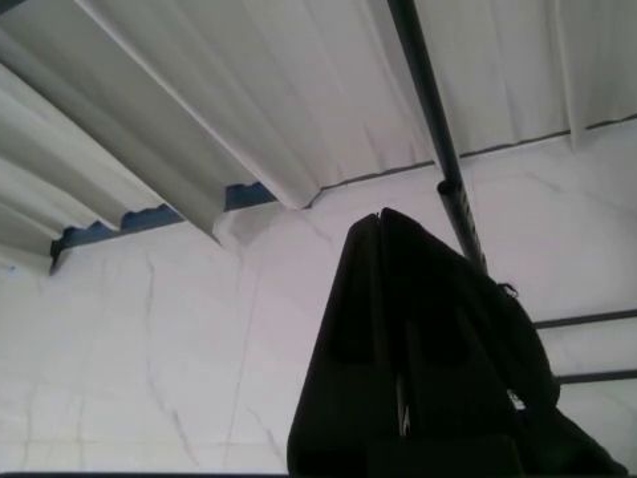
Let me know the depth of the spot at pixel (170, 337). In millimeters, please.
1561 millimeters.
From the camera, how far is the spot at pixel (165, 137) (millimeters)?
1365 millimeters.
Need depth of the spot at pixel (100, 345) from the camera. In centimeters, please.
169.9 centimeters.
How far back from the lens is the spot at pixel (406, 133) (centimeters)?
132.2 centimeters.
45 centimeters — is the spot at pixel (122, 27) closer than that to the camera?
No.
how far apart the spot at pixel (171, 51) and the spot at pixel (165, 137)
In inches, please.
15.9 inches.
